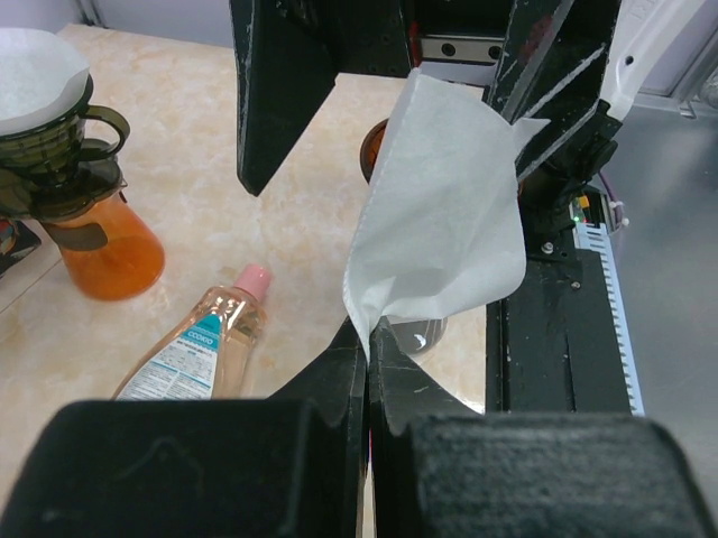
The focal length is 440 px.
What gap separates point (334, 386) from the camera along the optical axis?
86 millimetres

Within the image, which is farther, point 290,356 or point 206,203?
point 206,203

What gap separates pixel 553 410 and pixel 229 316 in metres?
0.304

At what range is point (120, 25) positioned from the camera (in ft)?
2.559

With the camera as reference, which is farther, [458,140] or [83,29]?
[83,29]

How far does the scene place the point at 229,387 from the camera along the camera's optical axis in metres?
0.363

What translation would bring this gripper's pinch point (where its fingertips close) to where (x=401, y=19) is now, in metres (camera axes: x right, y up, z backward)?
(0.013, 0.117, -0.021)

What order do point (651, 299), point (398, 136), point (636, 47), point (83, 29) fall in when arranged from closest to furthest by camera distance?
point (398, 136), point (636, 47), point (651, 299), point (83, 29)

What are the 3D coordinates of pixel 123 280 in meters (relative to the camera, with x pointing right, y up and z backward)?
(-0.234, -0.011, -0.423)

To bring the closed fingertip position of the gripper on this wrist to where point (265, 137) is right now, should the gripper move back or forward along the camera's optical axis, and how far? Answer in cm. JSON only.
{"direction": "forward", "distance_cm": 2.4}

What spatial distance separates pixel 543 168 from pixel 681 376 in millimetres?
253

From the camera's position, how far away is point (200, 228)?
49.8cm

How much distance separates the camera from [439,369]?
42.2 cm

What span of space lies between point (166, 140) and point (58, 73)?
30.6cm

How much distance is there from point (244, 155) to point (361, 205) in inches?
14.70

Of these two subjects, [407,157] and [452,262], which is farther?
[452,262]

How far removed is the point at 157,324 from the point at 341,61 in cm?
33.2

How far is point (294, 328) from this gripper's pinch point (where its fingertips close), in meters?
0.297

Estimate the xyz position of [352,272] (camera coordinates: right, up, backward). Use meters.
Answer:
(-0.003, -0.001, -0.118)

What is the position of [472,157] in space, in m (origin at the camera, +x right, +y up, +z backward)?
(0.029, 0.030, -0.116)

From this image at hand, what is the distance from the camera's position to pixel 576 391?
0.409 meters

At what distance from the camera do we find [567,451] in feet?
0.103

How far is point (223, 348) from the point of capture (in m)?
0.367

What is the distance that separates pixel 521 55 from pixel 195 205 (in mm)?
467

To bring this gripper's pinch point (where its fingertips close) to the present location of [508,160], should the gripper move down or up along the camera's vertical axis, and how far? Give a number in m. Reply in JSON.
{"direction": "up", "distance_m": 0.050}

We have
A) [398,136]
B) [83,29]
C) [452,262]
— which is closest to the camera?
[398,136]

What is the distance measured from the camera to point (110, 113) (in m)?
0.302
